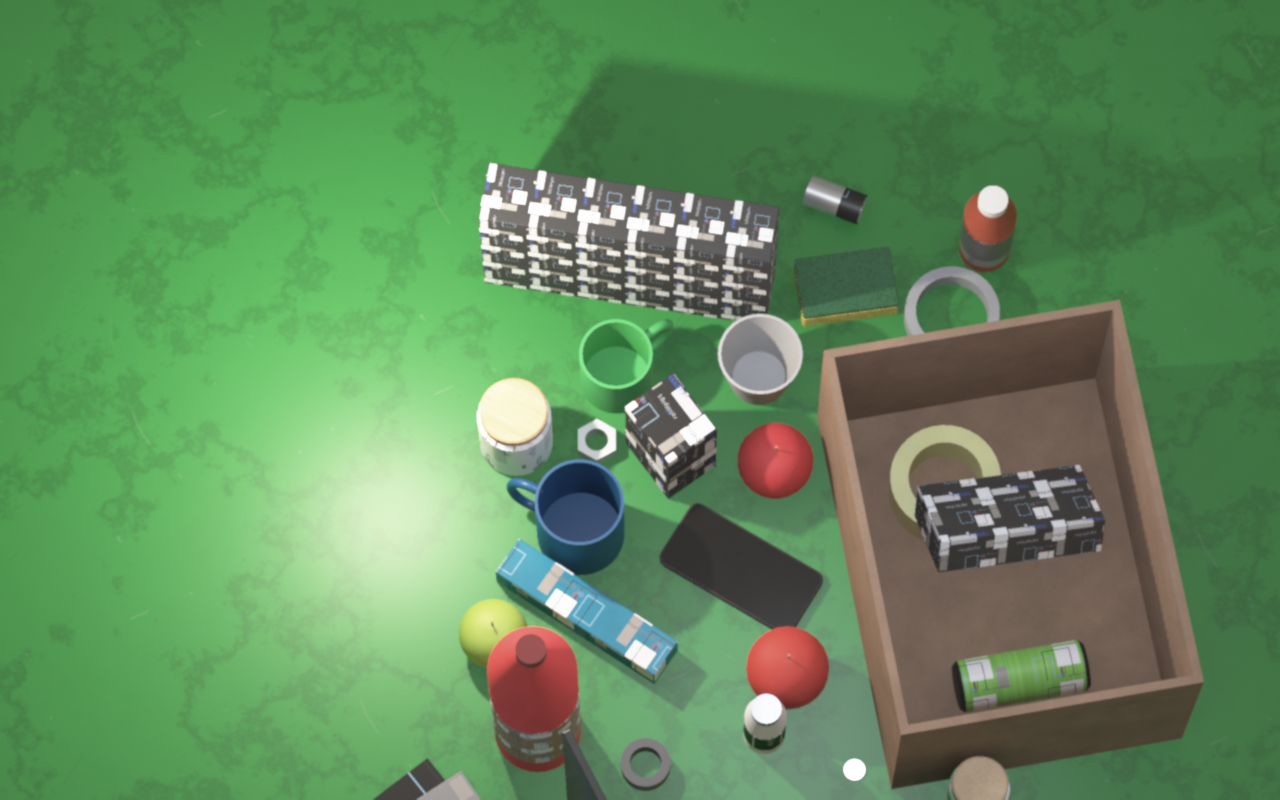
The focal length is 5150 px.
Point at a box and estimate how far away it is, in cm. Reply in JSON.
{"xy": [627, 243], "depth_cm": 518.6}
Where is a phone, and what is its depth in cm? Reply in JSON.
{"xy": [740, 568], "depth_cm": 526.6}
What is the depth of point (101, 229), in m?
5.39
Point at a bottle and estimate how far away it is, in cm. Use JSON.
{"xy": [534, 697], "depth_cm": 497.1}
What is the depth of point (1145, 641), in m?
5.25
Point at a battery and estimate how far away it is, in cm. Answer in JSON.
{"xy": [835, 199], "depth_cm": 536.5}
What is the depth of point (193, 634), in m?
5.25
